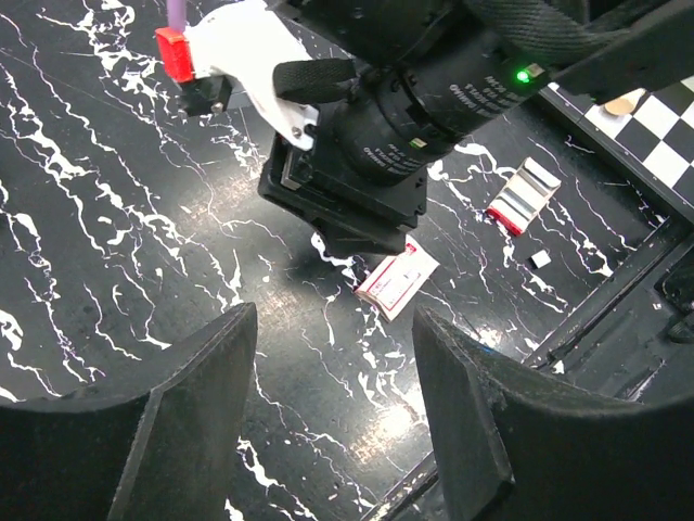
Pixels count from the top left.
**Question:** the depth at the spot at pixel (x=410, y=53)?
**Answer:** 15.9 centimeters.

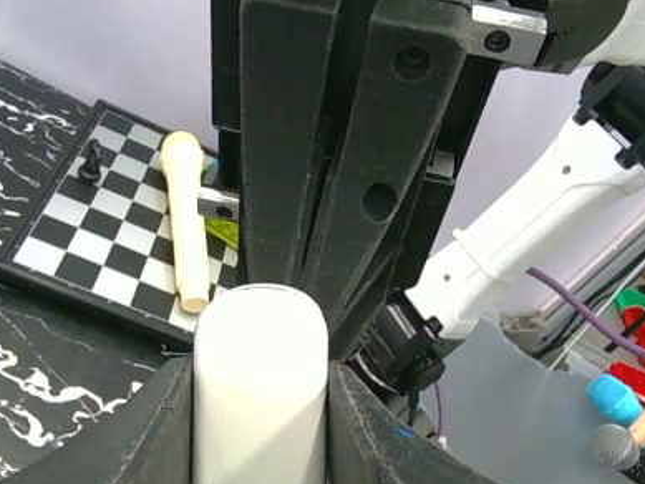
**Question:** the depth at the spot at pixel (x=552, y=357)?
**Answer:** 88.7 centimeters.

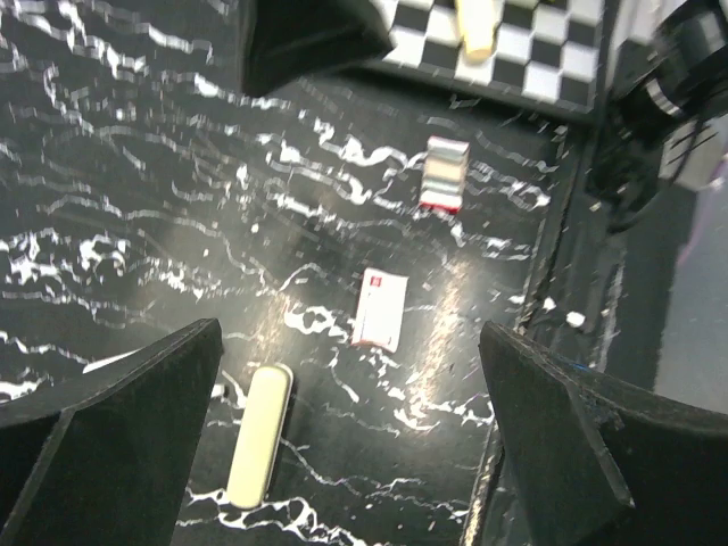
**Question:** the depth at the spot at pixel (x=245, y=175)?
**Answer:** 42.0 centimeters.

